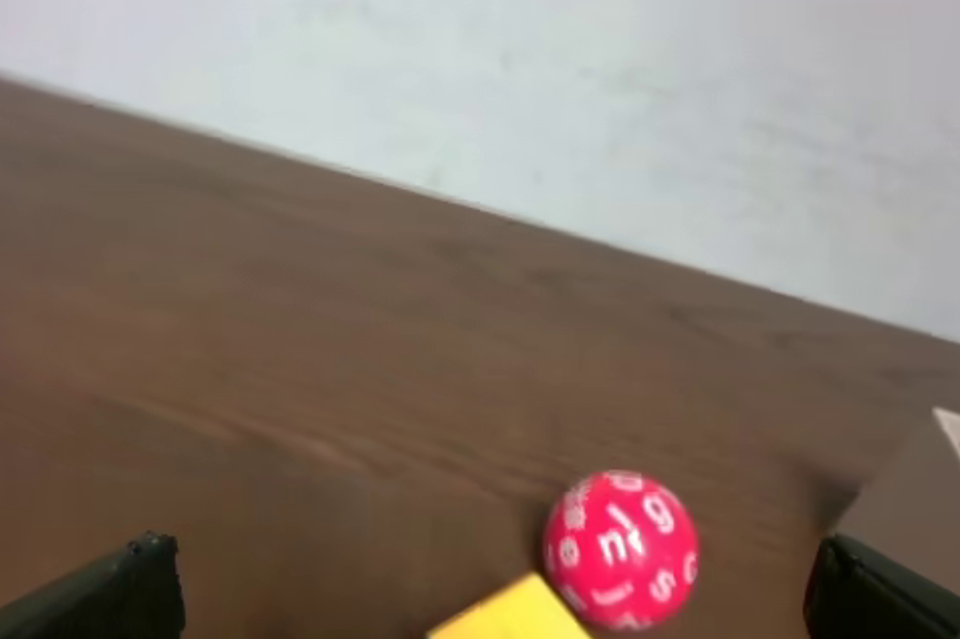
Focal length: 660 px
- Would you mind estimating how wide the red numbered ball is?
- ~6.1 cm.
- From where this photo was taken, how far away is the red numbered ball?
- ~25.0 cm.
